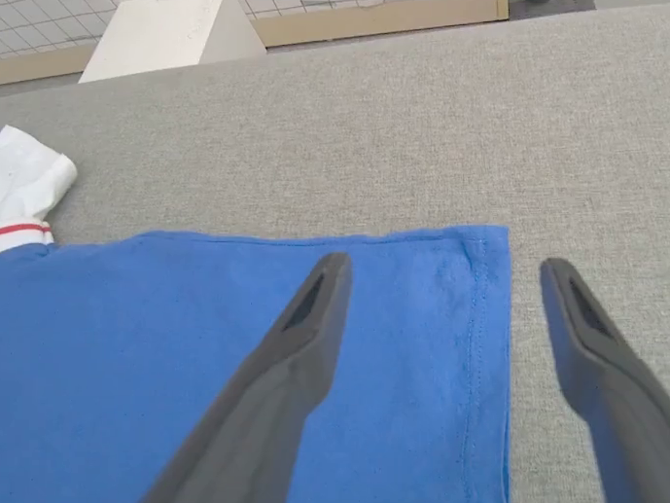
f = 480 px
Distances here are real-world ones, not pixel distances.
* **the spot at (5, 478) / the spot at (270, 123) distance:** 248 mm.
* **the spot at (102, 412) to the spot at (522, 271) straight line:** 229 mm.
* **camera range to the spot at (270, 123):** 345 mm.
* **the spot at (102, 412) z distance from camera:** 276 mm.
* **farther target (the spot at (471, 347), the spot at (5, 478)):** The spot at (5, 478).
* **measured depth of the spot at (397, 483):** 213 mm.
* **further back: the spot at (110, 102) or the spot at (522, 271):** The spot at (110, 102).
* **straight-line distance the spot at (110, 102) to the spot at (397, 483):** 368 mm.
